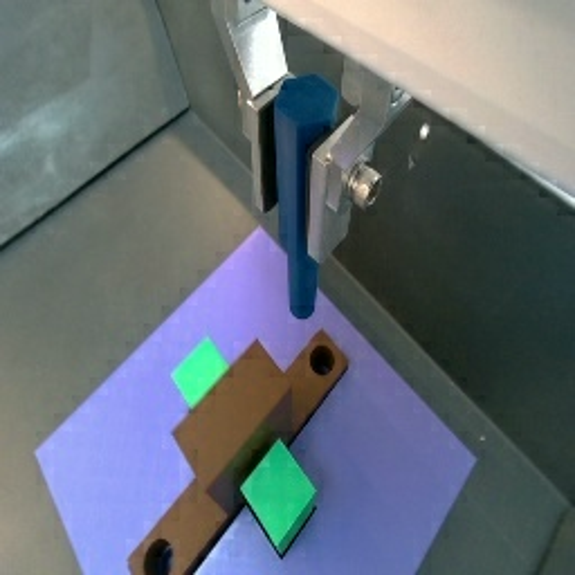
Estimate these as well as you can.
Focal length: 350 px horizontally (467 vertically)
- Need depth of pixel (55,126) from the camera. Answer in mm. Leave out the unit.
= 426
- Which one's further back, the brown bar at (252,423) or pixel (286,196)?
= brown bar at (252,423)
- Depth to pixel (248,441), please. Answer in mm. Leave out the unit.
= 182
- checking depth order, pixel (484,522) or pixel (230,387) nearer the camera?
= pixel (230,387)
